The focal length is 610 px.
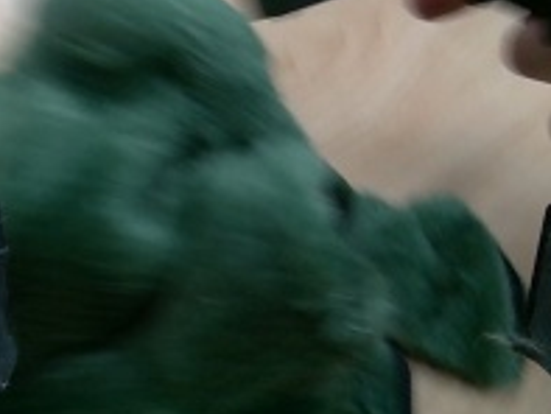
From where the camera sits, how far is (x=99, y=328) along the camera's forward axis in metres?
0.118

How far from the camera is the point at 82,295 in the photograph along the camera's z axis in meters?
0.105

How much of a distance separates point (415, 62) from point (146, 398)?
0.992ft

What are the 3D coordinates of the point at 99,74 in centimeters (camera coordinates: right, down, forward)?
(-3.5, -2.6, 11.7)

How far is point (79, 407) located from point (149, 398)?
0.014m

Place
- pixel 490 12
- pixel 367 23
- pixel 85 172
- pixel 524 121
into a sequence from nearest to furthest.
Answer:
pixel 85 172
pixel 524 121
pixel 367 23
pixel 490 12

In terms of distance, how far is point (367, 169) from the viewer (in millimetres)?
279

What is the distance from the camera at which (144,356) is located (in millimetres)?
122

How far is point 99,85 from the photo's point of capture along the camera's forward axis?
0.119 metres

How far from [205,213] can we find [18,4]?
0.263 m

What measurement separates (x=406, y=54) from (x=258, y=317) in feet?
0.978

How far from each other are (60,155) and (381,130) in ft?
0.739

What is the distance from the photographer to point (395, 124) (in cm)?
31.4

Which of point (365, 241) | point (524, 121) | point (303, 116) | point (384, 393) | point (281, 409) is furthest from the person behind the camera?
point (524, 121)

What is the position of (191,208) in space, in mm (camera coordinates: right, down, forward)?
(-17, 0, 119)

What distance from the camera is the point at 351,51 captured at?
0.367 meters

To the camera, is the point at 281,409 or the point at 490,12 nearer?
the point at 281,409

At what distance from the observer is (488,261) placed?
224 millimetres

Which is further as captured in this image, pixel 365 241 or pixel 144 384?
pixel 365 241

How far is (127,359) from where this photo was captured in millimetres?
123

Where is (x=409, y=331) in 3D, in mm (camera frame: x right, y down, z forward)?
(44, 42, 207)

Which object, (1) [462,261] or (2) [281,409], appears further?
(1) [462,261]

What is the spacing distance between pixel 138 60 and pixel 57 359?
0.202 feet
